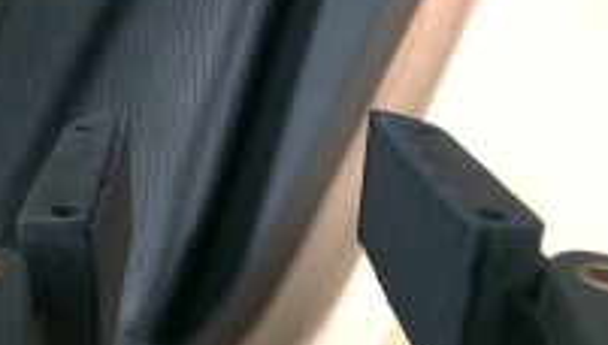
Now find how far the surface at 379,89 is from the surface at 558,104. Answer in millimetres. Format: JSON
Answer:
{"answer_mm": 43}
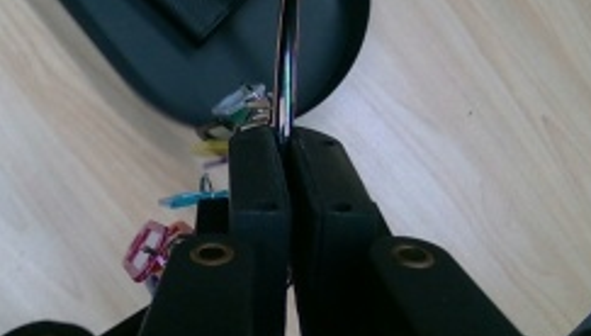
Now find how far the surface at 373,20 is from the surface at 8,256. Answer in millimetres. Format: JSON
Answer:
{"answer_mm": 256}
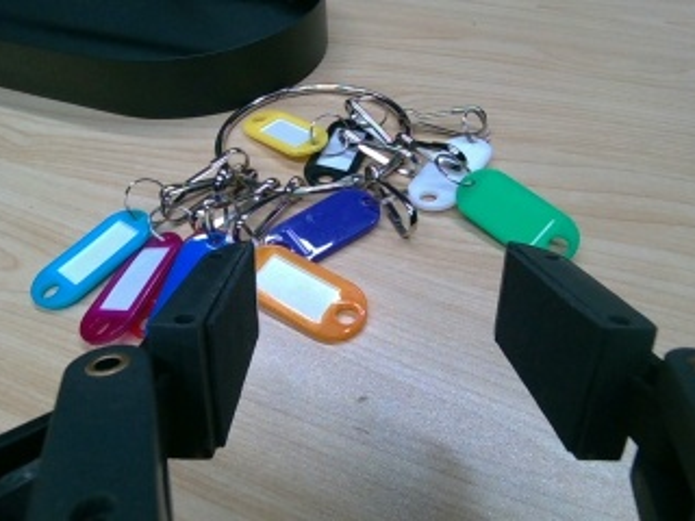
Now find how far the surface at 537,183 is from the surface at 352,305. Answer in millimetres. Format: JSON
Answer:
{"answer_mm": 99}
